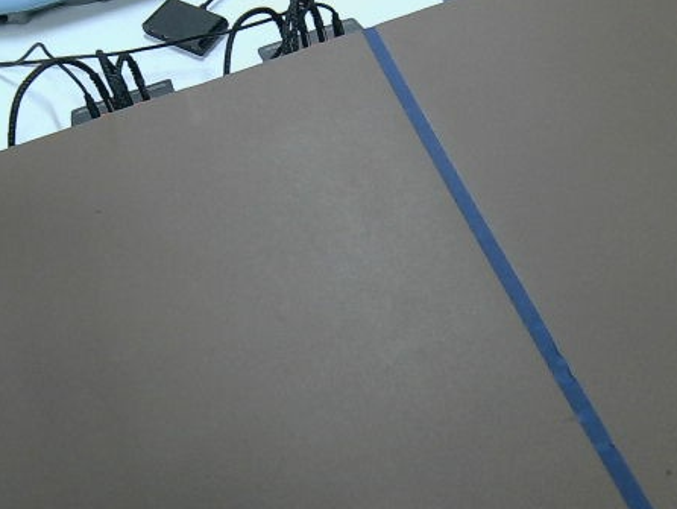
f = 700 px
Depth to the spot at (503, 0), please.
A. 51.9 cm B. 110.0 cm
A
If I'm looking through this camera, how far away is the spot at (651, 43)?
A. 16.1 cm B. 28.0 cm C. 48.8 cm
C
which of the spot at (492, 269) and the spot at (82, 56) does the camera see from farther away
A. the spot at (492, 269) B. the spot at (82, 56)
B
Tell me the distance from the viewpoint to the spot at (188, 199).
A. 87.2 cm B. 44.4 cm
B
